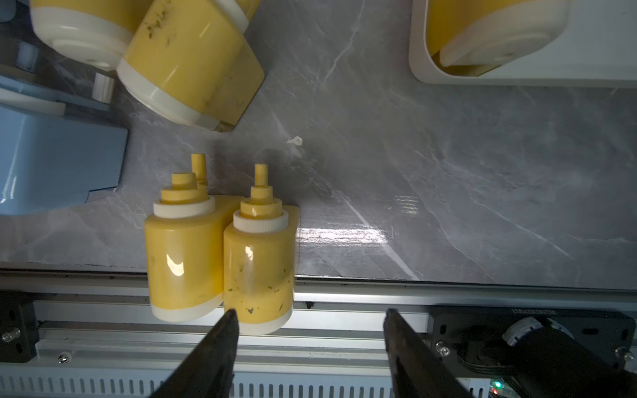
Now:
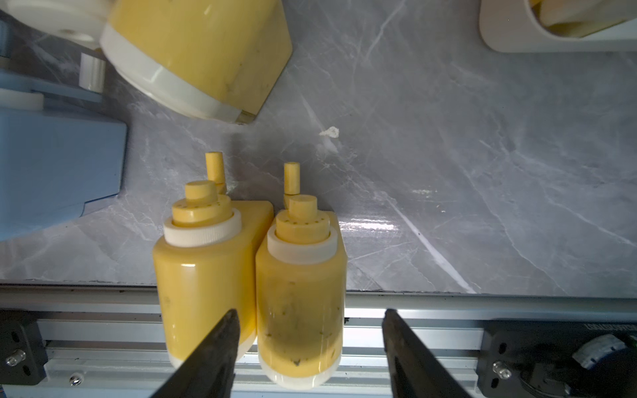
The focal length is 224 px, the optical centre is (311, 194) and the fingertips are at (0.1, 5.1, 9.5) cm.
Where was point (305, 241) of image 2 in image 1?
[261, 217]
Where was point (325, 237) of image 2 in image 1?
[278, 215]
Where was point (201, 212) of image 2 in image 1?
[183, 193]
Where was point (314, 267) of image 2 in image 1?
[266, 235]
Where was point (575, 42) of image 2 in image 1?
[474, 79]
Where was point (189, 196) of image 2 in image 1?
[175, 182]
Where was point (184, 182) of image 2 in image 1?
[171, 173]
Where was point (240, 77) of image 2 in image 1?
[216, 96]
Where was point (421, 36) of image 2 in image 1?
[365, 68]
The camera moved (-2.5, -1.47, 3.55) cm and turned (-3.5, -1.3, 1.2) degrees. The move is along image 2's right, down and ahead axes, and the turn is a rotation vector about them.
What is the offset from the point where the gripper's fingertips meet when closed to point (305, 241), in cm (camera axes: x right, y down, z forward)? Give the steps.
Match in image 1: (261, 217)
Lens distortion: small
With the camera's turn undone = (261, 217) rotated by (3.5, 1.3, -1.2) degrees = (267, 204)
Shift in x = 267 - 305 = -38 px
Pixels from centre = 267 - 311 = -44 px
Depth = (focal length * move right - pixels from centre * move ahead) / shift = (224 * (-2.5) - (-44) * 3.55) / (-38) = (-560 - (-156.2)) / (-38) = -403.8 / (-38) = 10.6 cm
Right of the camera = (x - centre x) * depth / focal length = (305 - 311) * 10.6 / 224 = -0.3 cm
Down from the camera = (y - centre y) * depth / focal length = (241 - 194) * 10.6 / 224 = 2.2 cm
From the fingertips = (right, down, depth) - fingertips = (-0.3, 2.2, 10.6) - (0.1, 5.1, 9.5) = (-0.4, -2.9, 1.1) cm
If I closed now, would that point be between the fingertips? no
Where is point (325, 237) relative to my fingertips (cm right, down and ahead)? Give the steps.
Match in image 1: (278, 215)
Lens distortion: small
With the camera's turn undone = (278, 215) rotated by (3.5, 1.3, -1.2) degrees = (284, 202)
Shift in x = 284 - 325 = -41 px
Pixels from centre = 284 - 311 = -27 px
Depth = (focal length * move right - pixels from centre * move ahead) / shift = (224 * (-2.5) - (-27) * 3.55) / (-41) = (-560 - (-95.85)) / (-41) = -464.15 / (-41) = 11.3 cm
Right of the camera ~ 0.7 cm
Down from the camera ~ 2.0 cm
From the fingertips = (right, down, depth) - fingertips = (0.7, 2.0, 11.3) - (0.1, 5.1, 9.5) = (0.6, -3.1, 1.8) cm
If I closed now, would that point be between the fingertips? no
